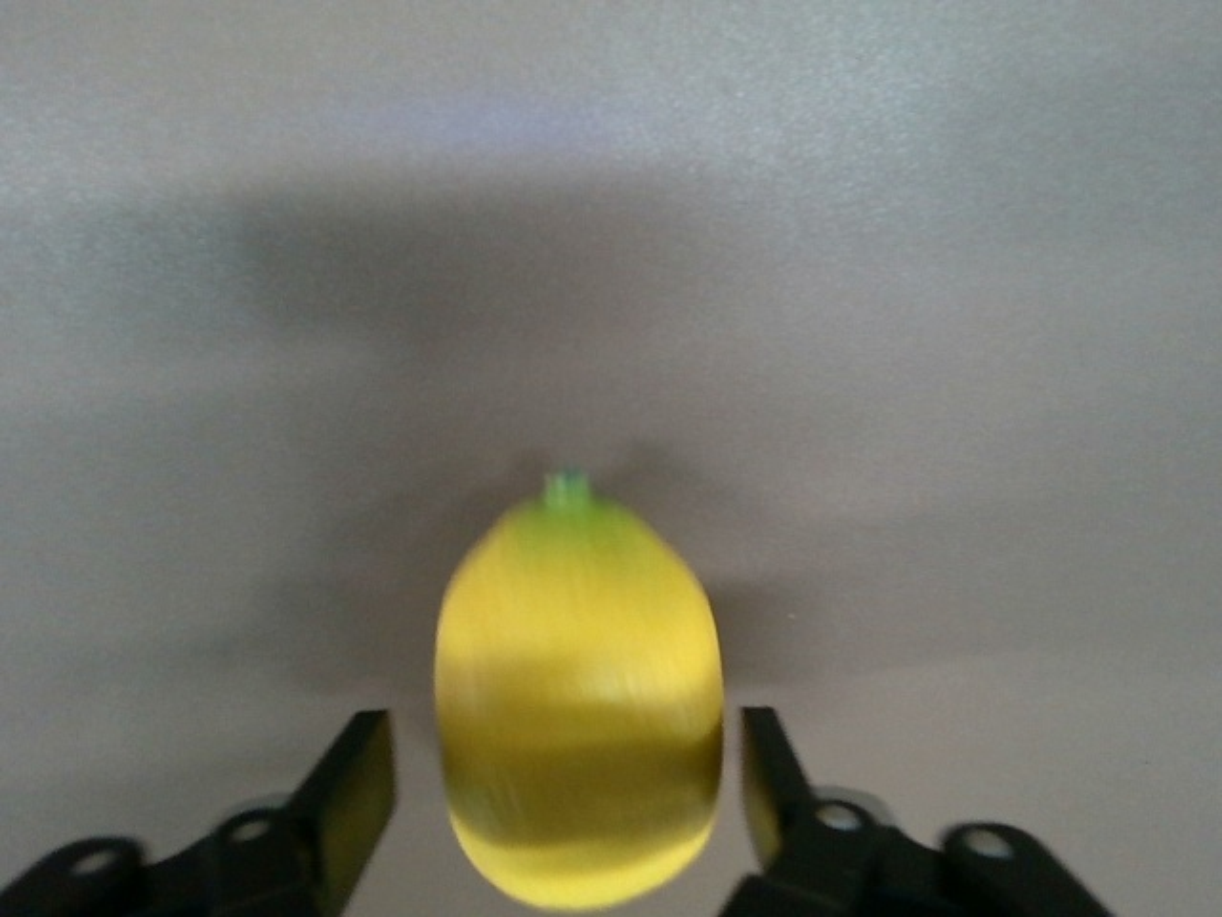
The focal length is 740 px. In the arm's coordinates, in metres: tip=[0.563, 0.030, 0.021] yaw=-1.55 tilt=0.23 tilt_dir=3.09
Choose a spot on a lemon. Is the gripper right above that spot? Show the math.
Lemon: at (579, 692)
Going straight down, the gripper lands at: (567, 730)
Offset right in the image ~ 0.005 m
Offset up in the image ~ 0.031 m
Image right, in the arm's axes = (cos(yaw), sin(yaw)) = (cos(-1.55), sin(-1.55)) = (0.021, -1.000)
Image up, in the arm's axes = (-sin(yaw), cos(yaw)) = (1.000, 0.021)
Move = offset right * image right + offset up * image up = 0.005 * (0.021, -1.000) + 0.031 * (1.000, 0.021) = (0.031, -0.004) m
New position = tip + move = (0.563, 0.030) + (0.031, -0.004) = (0.594, 0.026) m
Distance to move = sqrt(0.031**2 + (-0.004)**2) = 0.031 m
Lined up (within 0.02 m)? 0.031 >= 0.02, so no
